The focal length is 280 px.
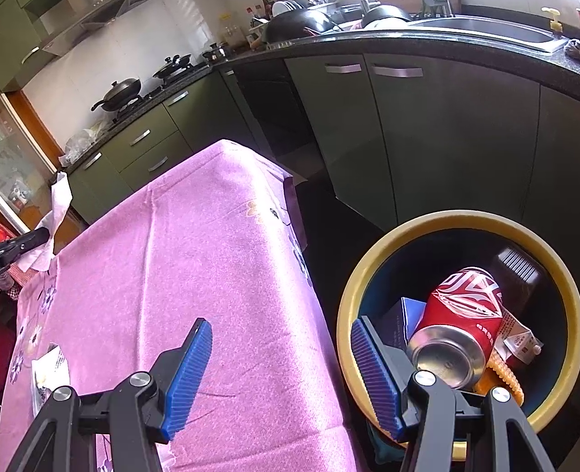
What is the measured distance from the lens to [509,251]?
218mm

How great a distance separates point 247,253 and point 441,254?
0.205m

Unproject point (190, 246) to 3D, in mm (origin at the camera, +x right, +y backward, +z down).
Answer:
(-109, -296, 11)

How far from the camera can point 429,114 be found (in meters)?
0.486

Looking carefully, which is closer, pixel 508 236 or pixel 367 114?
pixel 508 236

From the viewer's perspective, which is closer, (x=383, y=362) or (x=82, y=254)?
(x=383, y=362)

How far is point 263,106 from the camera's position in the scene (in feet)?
4.173

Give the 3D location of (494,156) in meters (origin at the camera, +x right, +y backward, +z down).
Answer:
(0.372, -0.395, -0.151)

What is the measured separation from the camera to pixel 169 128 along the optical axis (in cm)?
153.4

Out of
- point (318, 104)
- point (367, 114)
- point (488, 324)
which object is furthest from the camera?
point (318, 104)

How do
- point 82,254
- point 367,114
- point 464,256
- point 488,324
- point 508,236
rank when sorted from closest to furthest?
point 488,324 < point 508,236 < point 464,256 < point 82,254 < point 367,114

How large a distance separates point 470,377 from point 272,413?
139mm

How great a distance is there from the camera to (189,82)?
4.769 ft

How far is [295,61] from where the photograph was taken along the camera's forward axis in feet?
2.541

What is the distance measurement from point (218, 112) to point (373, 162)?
1.225m

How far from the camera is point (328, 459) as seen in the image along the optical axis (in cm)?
11.7

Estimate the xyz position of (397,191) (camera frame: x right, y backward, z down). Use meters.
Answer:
(0.318, -0.786, -0.134)

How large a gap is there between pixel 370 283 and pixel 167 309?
19.4cm

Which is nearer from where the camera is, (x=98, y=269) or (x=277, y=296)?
(x=277, y=296)

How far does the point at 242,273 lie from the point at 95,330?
20.8 centimetres

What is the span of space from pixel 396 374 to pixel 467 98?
49.8 centimetres

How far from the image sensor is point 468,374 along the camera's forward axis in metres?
0.148

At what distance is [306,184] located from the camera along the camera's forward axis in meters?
1.445
